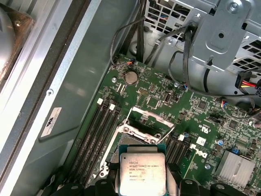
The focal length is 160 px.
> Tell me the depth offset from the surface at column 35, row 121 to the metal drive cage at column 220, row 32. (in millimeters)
The metal drive cage at column 220, row 32 is 66 millimeters farther back.
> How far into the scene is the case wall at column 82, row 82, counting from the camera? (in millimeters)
Roughly 183 millimeters.
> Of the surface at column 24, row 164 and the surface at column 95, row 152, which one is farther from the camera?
Farther: the surface at column 95, row 152
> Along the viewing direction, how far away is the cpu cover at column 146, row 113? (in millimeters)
I'd say 257 millimeters.
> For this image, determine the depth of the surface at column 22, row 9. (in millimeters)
Approximately 291 millimeters.
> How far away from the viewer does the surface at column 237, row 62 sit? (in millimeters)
Around 249 millimeters.
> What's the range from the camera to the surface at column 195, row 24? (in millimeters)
204 millimeters or so.
